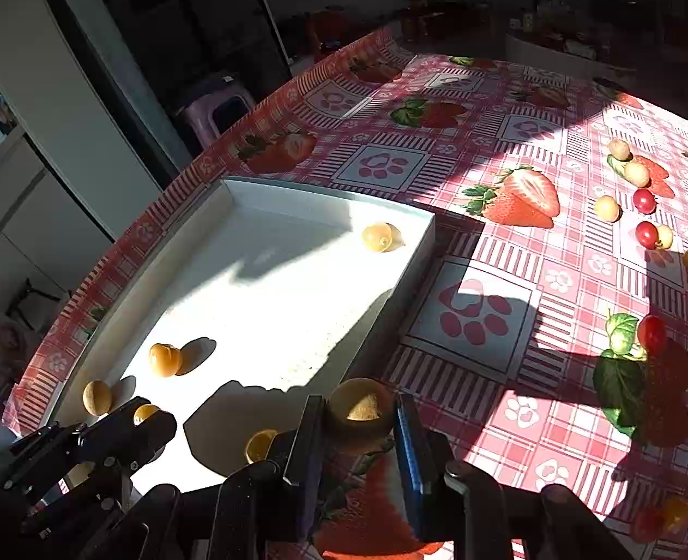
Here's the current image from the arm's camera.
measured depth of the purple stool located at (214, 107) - 47.1 inches
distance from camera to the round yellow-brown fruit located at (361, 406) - 4.2 inches
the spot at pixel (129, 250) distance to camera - 10.7 inches
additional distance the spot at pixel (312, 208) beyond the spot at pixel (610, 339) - 4.3 inches
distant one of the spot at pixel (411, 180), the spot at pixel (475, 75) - the spot at pixel (475, 75)
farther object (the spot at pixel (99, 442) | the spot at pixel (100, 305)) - the spot at pixel (100, 305)
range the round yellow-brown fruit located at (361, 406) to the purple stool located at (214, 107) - 56.8 inches
